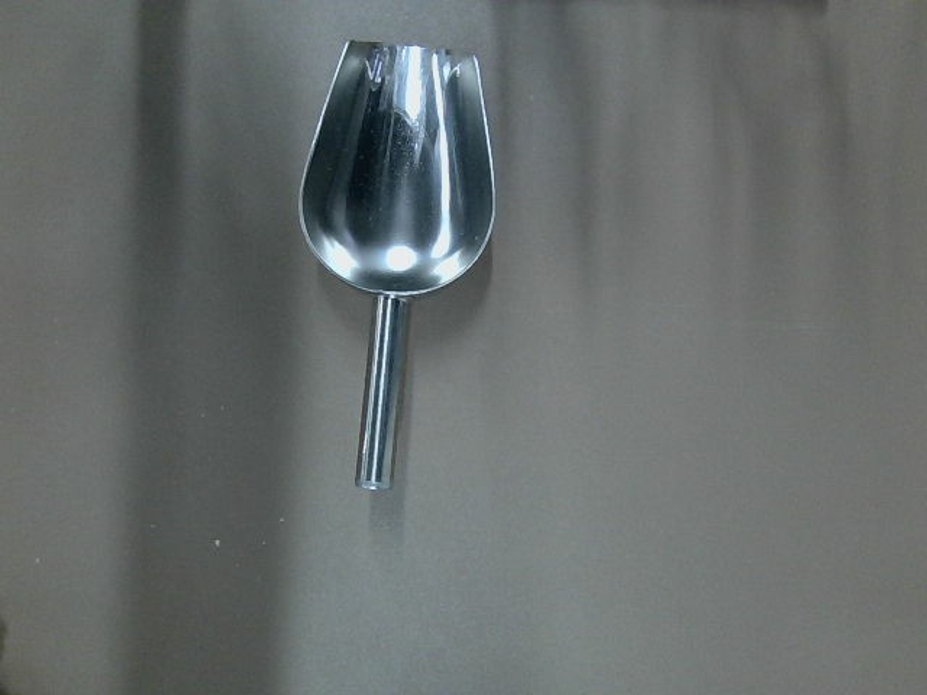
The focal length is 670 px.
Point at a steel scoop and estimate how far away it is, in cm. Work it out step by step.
Location: (396, 190)
Edges: (373, 490), (410, 45)
Apparent size = √((410 - 373)² + (490 - 45)²) = 447 px
Real size ≈ 23.5 cm
Distance = focal length · real size / apparent size = 670 · 23.5 / 447 = 35.2 cm
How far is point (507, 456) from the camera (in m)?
0.379
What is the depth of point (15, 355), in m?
0.363
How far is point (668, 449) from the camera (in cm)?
38.5
